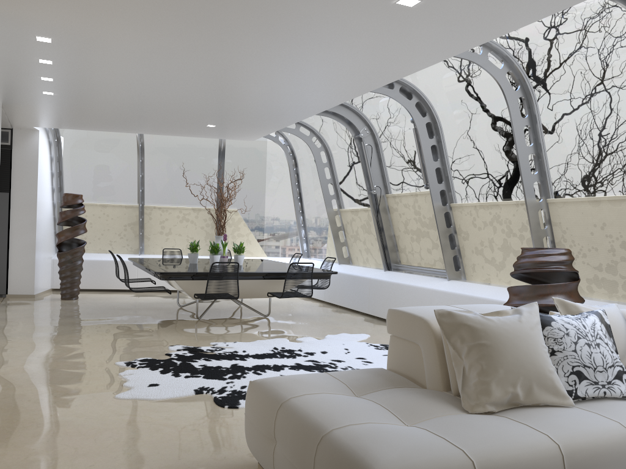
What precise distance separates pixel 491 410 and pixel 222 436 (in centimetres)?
169

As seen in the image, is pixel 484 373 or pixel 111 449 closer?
pixel 484 373

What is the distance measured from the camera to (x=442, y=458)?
6.71 feet

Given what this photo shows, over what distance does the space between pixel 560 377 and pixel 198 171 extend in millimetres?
9084

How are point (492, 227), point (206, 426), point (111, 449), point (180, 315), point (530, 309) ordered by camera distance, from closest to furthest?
point (530, 309) → point (111, 449) → point (206, 426) → point (492, 227) → point (180, 315)

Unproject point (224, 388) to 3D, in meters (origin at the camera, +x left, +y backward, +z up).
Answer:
(0.72, -4.40, -1.25)

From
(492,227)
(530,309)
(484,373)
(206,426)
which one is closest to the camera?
(484,373)

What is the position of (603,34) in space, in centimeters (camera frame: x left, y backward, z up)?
(-246, -459, 170)

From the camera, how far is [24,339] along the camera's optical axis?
605cm

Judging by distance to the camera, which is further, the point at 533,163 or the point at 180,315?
the point at 180,315

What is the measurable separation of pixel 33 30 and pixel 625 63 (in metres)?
5.00

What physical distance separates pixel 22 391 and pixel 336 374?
8.62ft

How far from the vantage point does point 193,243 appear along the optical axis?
835 centimetres

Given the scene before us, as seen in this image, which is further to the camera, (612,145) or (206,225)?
(206,225)

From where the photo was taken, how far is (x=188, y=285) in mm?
7101

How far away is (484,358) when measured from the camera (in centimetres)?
267

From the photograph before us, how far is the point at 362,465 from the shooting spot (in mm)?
1982

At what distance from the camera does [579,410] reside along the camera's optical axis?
2.64 m

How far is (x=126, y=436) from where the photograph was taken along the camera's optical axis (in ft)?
11.0

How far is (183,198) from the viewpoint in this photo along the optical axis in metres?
11.0

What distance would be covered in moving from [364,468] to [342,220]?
315 inches

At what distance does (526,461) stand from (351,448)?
70 cm

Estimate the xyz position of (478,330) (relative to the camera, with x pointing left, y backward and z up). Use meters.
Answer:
(-0.84, -2.74, -0.49)
